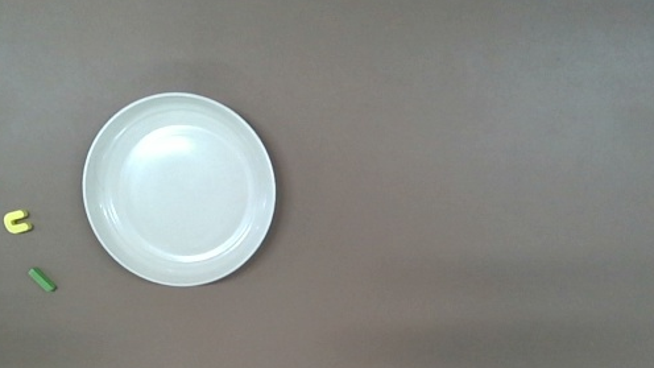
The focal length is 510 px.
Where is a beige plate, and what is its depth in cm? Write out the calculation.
Pixel: (178, 189)
Endpoints: (82, 189), (276, 189)
Size in the image = 276 − 82 = 194 px
Actual size ≈ 20.0 cm
Distance = focal length × actual size / size in the image = 510 × 20.0 / 194 = 52.6 cm
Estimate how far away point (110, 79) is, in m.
0.528
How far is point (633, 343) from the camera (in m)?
0.576
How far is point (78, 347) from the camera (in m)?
0.586
